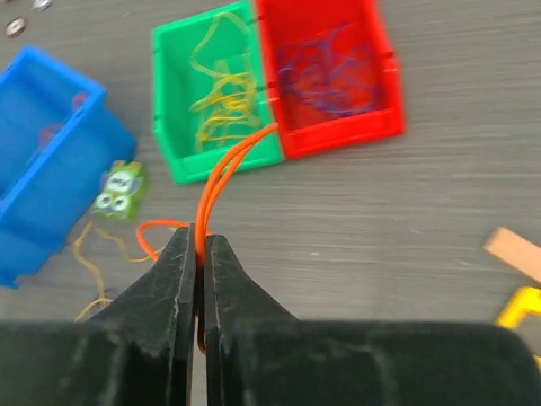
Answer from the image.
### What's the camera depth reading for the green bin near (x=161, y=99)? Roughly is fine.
50 cm

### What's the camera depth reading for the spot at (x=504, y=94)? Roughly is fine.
51 cm

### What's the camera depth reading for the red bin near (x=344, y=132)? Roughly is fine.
49 cm

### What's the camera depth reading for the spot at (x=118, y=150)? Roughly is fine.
56 cm

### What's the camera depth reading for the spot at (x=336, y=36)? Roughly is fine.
56 cm

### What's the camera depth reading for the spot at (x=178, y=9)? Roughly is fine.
66 cm

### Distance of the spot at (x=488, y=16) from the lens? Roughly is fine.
54 cm

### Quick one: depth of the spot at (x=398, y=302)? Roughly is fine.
46 cm

